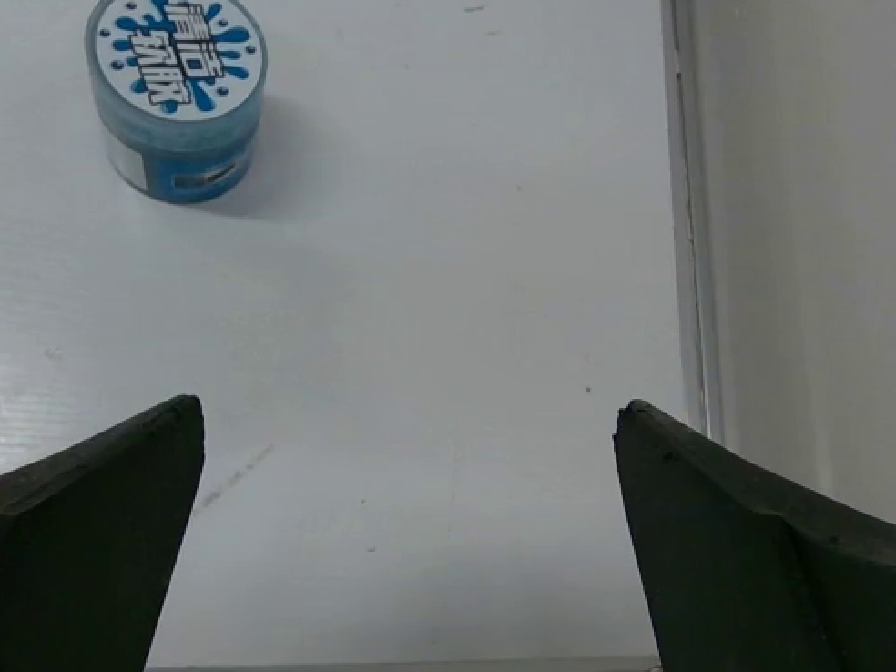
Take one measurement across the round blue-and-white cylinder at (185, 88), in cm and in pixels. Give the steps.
True size: about 5.8 cm
Edges: (93, 88), (263, 88)
Size in the image = 263 - 93 = 170 px
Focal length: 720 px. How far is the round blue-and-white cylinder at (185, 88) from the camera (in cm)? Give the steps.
Distance from the camera = focal length * true size / size in the image = 720 * 5.8 / 170 = 24.6 cm
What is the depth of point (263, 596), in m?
0.291
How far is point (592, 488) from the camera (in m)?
0.347
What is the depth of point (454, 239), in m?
0.354
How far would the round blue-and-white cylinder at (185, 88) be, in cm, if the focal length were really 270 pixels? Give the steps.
Distance from the camera = focal length * true size / size in the image = 270 * 5.8 / 170 = 9.2 cm
